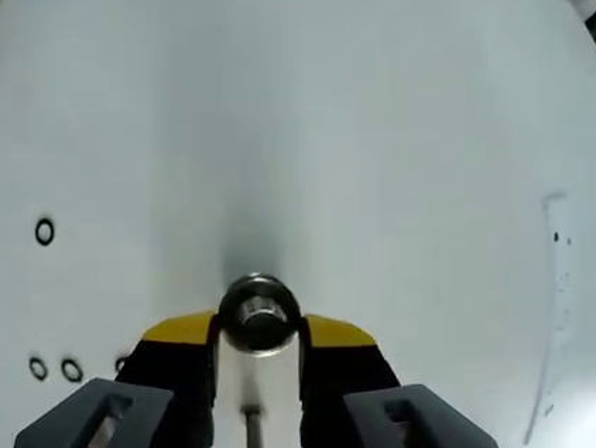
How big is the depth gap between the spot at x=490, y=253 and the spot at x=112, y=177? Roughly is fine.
40 mm
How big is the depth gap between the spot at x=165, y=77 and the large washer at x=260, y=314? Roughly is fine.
62 mm
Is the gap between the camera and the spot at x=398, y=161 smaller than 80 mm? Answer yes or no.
no
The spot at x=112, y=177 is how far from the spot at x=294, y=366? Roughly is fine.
160 mm
